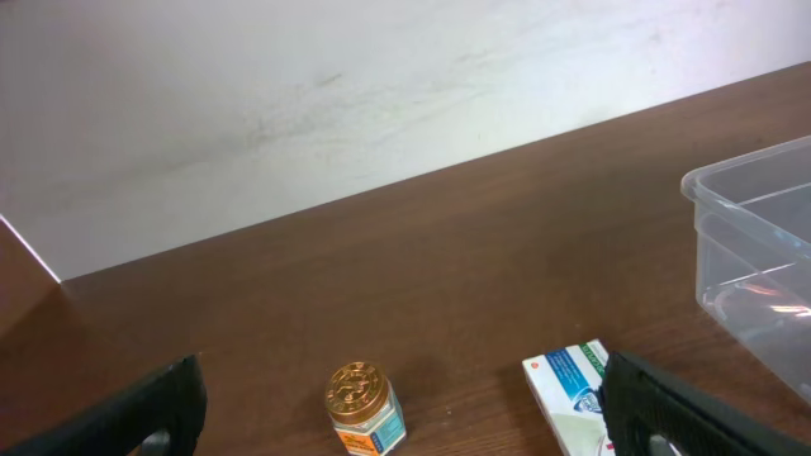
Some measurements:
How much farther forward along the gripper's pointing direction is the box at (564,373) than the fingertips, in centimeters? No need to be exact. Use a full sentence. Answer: Ignoring sideways offset, the box at (564,373) is ahead of the fingertips along the tool axis by 11 cm.
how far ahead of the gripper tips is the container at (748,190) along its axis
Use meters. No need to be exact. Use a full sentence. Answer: Along the tool axis, the container at (748,190) sits beyond the tool tip by 0.18 m.
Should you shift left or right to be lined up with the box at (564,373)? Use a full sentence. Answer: With respect to the fingers, the box at (564,373) is located on the right.
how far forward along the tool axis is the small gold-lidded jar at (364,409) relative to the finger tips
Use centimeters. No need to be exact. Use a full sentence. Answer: In the gripper's forward direction, the gap from the tips to the small gold-lidded jar at (364,409) measures 9 cm.
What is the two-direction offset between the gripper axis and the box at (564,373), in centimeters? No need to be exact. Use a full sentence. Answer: The in-plane displacement from the gripper axis to the box at (564,373) amounts to 10 cm right and 11 cm down.
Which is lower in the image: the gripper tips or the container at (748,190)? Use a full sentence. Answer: In the image, the gripper tips appear lower than the container at (748,190).
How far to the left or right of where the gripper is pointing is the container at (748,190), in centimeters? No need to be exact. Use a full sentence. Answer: The side offset from the fingertips to the container at (748,190) works out to 23 cm right.
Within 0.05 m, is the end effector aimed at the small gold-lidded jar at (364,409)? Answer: Nope
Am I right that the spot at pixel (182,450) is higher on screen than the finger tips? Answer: Nope.
